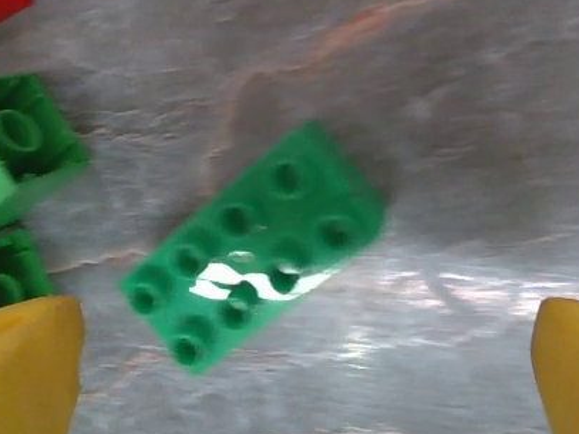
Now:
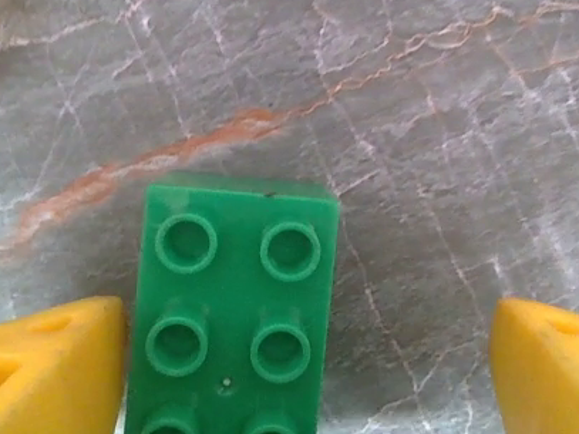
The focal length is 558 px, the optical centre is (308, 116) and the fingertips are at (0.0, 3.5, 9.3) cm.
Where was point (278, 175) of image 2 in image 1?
[522, 9]
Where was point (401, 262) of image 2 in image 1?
out of view
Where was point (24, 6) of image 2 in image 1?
out of view
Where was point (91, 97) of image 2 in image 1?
out of view
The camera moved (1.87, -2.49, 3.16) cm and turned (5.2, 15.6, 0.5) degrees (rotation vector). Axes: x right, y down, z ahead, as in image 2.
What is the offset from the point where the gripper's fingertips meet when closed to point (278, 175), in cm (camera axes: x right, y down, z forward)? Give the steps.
Match in image 1: (522, 9)
Lens distortion: small
With the camera's turn undone = (522, 9) rotated by (-5.2, -15.6, -0.5) degrees = (358, 65)
Shift in y = 65 - 175 = -110 px
Pixels from centre = 65 - 116 = -51 px
Depth = (focal length * move down - pixels from centre * move ahead) / shift = (558 * (-2.49) - (-51) * 3.16) / (-110) = (-1389.42 - (-161.16)) / (-110) = -1228.26 / (-110) = 11.2 cm
Right of the camera = (x - centre x) * depth / focal length = (278 - 308) * 11.2 / 558 = -0.6 cm
Down from the camera = (y - centre y) * depth / focal length = (175 - 116) * 11.2 / 558 = 1.2 cm
Offset = (right, down, depth) - fingertips = (-0.6, 1.2, 11.2) - (0.0, 3.5, 9.3) = (-0.6, -2.3, 1.9) cm
Between the fingers? no
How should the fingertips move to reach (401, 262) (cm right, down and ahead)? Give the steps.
Match in image 1: out of view, so can't triangulate
Estimated depth ≈ 11.2 cm
Right of the camera = (x - centre x) * depth / focal length = (401 - 308) * 11.2 / 558 = 1.9 cm
Down from the camera = (y - centre y) * depth / focal length = (262 - 116) * 11.2 / 558 = 2.9 cm
Offset = (right, down, depth) - fingertips = (1.9, 2.9, 11.2) - (0.0, 3.5, 9.3) = (1.9, -0.6, 1.9) cm
Between the fingers? no
